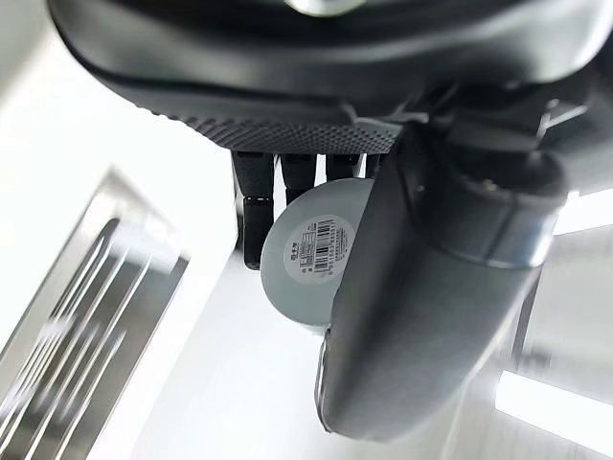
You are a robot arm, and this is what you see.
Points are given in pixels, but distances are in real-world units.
Q: distance the spot at pixel (225, 51) and the spot at pixel (74, 63)
Round it. Don't use digits.
A: Fifteen centimetres.
Q: Could you estimate how far the spot at pixel (453, 373) is from the camera? Round it. Don't use digits.
A: Six centimetres.
Q: Estimate how far from the lens the spot at pixel (400, 377) is. Round it. Don't use digits.
A: Six centimetres.
Q: Is the spot at pixel (225, 51) further back in the scene than the spot at pixel (289, 303)?
A: No.
Q: Give an estimate of the distance between the spot at pixel (355, 225) and the spot at pixel (453, 373). Round it. Don't use digits.
A: Seven centimetres.
Q: Find the distance between the spot at pixel (355, 225) and the camera. Round it. Don't use digits.
A: Twelve centimetres.
Q: depth of the spot at pixel (283, 303)
Round it. Don't use digits.
A: Eleven centimetres.
